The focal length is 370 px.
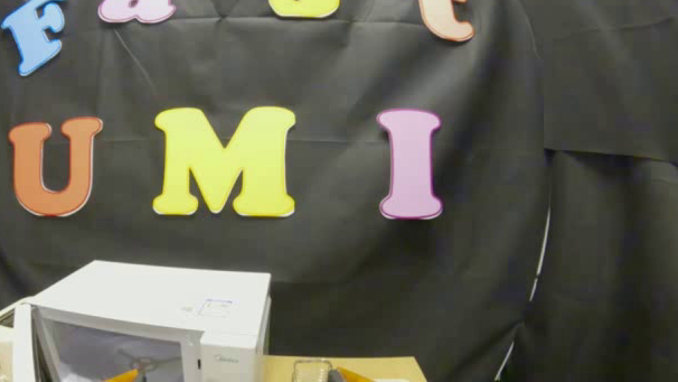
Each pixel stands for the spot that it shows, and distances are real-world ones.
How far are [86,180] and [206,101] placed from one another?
411mm

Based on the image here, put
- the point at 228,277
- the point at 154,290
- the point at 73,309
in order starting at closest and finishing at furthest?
1. the point at 73,309
2. the point at 154,290
3. the point at 228,277

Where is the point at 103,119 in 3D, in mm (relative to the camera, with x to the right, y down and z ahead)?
(-606, -243, 798)

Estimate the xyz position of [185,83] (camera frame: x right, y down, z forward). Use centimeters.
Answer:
(-37.9, -33.4, 85.0)

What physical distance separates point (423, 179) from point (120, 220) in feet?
2.645

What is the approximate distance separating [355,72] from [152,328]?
2.708 ft

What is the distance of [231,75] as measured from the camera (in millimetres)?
887

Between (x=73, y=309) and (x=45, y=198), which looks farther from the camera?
(x=45, y=198)

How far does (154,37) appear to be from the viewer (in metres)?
0.810

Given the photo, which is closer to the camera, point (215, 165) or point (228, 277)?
point (228, 277)

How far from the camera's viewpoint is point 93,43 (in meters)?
0.778

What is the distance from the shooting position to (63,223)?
784 millimetres

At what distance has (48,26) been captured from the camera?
2.424 feet

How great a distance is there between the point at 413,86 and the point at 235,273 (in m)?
0.698

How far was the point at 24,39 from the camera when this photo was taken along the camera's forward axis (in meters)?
0.724

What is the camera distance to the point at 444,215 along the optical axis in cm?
93.2

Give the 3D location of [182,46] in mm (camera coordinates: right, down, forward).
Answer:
(-383, -462, 843)

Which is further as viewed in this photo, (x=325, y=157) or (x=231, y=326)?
(x=325, y=157)

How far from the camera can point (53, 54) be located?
0.749 m

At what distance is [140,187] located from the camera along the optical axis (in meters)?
0.826

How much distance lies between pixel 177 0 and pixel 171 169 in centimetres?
57.5

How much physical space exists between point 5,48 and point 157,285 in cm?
104.5

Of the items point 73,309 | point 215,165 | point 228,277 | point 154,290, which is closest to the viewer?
point 73,309
